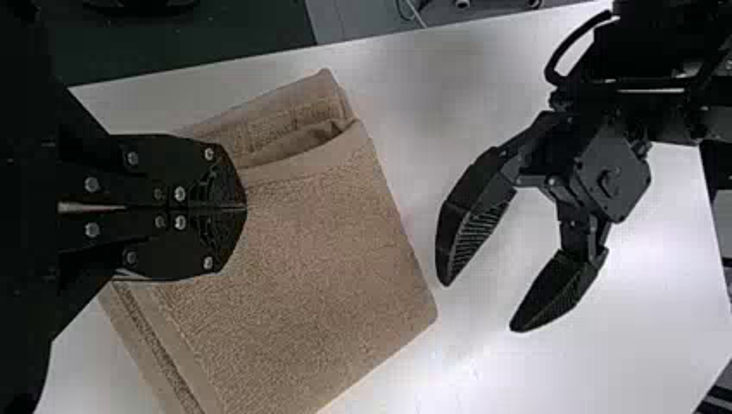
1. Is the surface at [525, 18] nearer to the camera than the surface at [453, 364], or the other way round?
the surface at [453, 364]
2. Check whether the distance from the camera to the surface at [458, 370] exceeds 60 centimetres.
no
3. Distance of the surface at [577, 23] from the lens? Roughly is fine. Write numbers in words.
forty-four centimetres
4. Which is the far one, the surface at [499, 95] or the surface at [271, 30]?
the surface at [271, 30]
